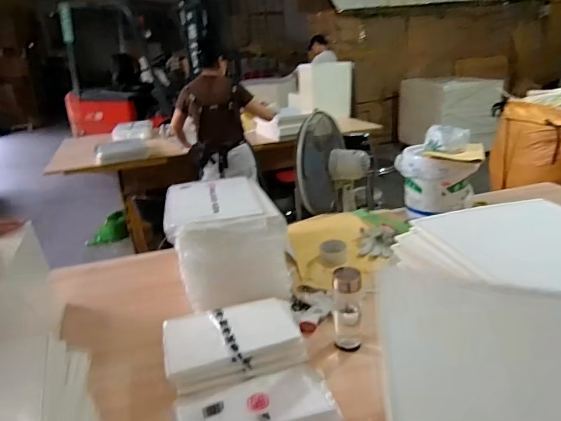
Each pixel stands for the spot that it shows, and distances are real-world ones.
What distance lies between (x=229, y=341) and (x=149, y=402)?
20.4cm

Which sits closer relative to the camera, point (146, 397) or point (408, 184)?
point (146, 397)

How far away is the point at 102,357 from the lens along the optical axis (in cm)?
99.6

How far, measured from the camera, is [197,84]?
8.260ft

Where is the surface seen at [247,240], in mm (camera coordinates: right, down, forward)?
(-86, 79, 1106)

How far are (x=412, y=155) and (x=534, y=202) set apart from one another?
0.83 metres

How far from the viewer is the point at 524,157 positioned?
7.289ft

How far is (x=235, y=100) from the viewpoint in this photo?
251.5cm

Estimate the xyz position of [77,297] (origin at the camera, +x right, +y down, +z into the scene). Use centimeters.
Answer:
(-61.1, 26.3, 127.0)

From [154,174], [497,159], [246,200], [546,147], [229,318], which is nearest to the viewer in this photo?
[229,318]

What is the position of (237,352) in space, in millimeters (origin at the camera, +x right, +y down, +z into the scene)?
(-93, 305, 907)

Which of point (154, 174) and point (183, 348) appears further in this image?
point (154, 174)

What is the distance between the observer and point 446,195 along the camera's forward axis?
1.51m

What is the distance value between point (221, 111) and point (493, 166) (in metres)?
1.60

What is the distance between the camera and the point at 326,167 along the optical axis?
1.75m

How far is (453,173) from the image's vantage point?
147.1 centimetres

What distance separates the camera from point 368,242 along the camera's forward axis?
1381 millimetres

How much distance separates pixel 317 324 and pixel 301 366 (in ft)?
0.52

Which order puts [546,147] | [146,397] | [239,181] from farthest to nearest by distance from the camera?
1. [546,147]
2. [239,181]
3. [146,397]

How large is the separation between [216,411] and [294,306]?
35.8 cm

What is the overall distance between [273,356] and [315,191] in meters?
0.91

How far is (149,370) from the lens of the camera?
979 mm

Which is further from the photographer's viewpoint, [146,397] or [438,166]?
[438,166]
